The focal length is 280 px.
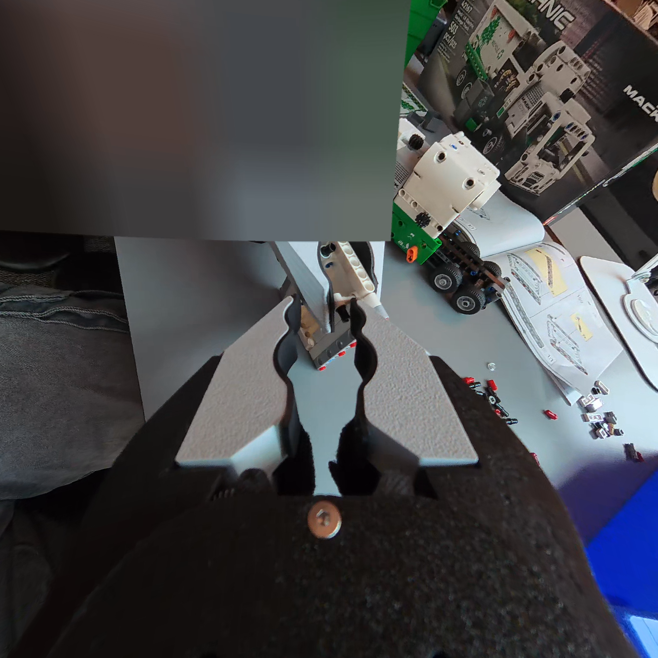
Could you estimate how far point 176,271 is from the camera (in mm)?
208

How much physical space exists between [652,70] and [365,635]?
541mm

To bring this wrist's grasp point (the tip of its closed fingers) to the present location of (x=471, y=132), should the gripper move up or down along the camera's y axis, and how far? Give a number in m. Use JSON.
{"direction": "up", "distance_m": 0.314}

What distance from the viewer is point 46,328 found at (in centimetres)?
26.2

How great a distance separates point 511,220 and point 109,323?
0.516 metres

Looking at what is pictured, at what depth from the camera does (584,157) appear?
14.26 inches

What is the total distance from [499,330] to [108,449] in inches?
17.30

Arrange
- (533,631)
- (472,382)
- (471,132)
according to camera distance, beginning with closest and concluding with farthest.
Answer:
(533,631), (472,382), (471,132)

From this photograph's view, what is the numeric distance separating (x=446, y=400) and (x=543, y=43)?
54.7cm

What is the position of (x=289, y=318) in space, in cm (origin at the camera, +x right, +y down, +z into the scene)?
(-1.7, -0.4, 11.8)

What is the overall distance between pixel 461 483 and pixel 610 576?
252mm

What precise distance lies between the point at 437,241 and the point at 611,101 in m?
0.304

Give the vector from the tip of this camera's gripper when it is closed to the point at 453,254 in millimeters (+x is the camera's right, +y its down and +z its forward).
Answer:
(132, -63, 138)

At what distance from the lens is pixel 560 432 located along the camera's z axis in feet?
0.903

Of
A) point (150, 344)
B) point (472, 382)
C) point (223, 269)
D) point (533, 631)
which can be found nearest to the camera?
point (533, 631)

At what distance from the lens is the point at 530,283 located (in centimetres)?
34.5

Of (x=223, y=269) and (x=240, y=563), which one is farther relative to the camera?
(x=223, y=269)

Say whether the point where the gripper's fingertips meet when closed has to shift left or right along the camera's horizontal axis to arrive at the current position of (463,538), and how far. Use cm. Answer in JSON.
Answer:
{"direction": "right", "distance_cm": 2.4}

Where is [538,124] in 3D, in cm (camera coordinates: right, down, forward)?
(29.6, -28.8, 39.0)

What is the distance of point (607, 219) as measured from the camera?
1.099 meters

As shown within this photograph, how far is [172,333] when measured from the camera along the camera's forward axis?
18.9cm

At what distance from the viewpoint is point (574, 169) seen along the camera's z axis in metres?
0.374

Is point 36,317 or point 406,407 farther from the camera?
point 36,317

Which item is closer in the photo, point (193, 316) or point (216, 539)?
point (216, 539)

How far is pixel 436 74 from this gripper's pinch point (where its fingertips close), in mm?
573

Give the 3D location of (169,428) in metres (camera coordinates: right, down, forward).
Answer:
(-0.041, 0.025, 0.070)

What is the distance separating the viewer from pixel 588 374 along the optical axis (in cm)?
32.7
